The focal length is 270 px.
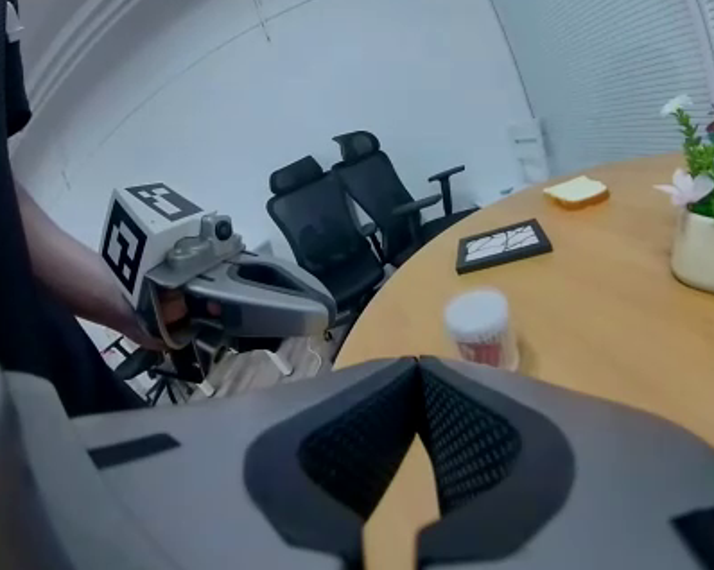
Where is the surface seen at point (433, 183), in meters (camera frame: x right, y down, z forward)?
(0.488, -0.661, 1.643)

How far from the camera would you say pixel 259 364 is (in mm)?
2101

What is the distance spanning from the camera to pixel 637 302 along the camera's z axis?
19.0 centimetres

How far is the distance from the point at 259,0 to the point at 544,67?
1932mm

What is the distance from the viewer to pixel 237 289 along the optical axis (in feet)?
0.651

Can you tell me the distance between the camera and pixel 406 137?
1538 mm

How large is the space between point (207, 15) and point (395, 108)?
1.630 m

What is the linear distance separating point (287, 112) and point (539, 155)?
163.9cm

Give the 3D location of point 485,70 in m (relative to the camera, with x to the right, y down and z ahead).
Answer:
(0.762, -1.345, 1.238)

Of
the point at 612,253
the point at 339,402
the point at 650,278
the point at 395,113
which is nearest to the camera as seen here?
the point at 339,402

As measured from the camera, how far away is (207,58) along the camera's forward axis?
1484 millimetres

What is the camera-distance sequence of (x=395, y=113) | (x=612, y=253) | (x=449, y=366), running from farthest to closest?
(x=395, y=113), (x=612, y=253), (x=449, y=366)

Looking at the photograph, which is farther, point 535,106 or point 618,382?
point 535,106

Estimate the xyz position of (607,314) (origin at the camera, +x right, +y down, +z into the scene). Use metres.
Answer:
(0.246, 0.044, 0.205)

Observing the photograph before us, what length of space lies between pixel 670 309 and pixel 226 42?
2.456m

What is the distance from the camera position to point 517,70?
106.7 cm

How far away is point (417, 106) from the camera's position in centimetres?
143.7

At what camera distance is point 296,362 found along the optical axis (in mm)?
1878

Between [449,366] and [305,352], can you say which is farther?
[305,352]

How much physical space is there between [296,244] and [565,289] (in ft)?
5.362

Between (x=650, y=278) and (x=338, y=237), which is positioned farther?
(x=338, y=237)

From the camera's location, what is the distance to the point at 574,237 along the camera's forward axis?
32.8 cm

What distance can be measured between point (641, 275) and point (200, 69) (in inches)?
98.56
